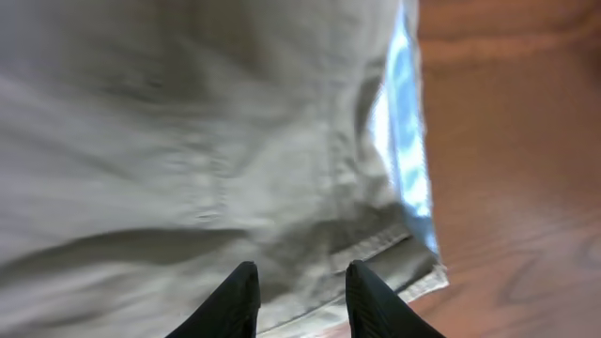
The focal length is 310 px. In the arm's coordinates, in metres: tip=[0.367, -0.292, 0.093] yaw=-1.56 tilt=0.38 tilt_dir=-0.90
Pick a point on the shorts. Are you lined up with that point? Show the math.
Shorts: pixel (188, 141)
Spot straight below the gripper: (252, 188)
Offset right in the image ~ -0.036 m
Offset up in the image ~ 0.030 m
Image right, in the arm's axes = (cos(yaw), sin(yaw)) = (cos(-1.56), sin(-1.56)) = (0.011, -1.000)
Image up, in the arm's axes = (-sin(yaw), cos(yaw)) = (1.000, 0.011)
Move = offset right * image right + offset up * image up = -0.036 * (0.011, -1.000) + 0.030 * (1.000, 0.011) = (0.030, 0.036) m
New position = tip + move = (0.367, -0.292) + (0.030, 0.036) = (0.397, -0.256) m
Length of the move = sqrt(0.030**2 + 0.036**2) = 0.047 m
Lined up (within 0.02 m)? 0.047 >= 0.02, so no
